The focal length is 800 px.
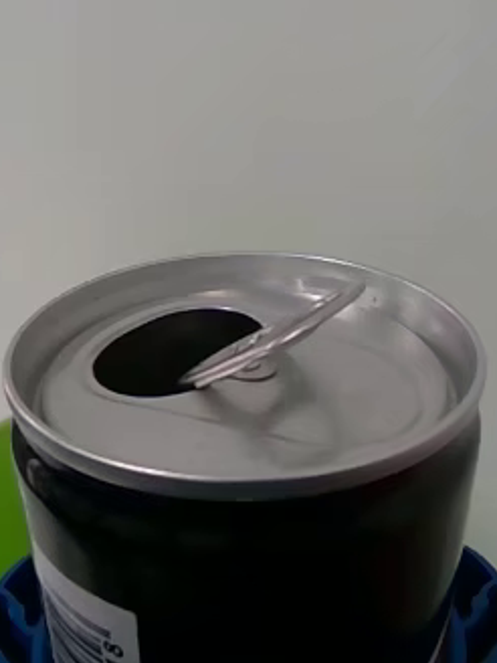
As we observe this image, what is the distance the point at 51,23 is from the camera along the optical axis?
1.120 feet

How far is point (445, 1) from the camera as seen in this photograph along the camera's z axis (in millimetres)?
214

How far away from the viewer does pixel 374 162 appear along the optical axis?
0.256 m

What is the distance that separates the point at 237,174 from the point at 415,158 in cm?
8.2

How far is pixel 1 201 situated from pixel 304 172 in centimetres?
23.7

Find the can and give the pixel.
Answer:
[241, 526]

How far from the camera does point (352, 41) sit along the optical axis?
0.240 metres

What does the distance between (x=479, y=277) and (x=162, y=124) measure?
0.480ft

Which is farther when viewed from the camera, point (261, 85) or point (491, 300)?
point (261, 85)

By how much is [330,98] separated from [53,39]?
15.4cm

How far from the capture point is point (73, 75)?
0.349 meters

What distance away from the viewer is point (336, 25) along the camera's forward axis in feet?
0.791

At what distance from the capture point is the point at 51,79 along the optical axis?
0.362 m

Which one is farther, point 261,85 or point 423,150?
point 261,85

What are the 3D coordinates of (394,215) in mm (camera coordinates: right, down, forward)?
(48, -38, 261)

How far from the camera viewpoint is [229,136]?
0.298 metres

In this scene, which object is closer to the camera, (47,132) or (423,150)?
(423,150)

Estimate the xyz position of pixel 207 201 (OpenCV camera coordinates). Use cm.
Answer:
(-1.7, -5.4, 32.4)
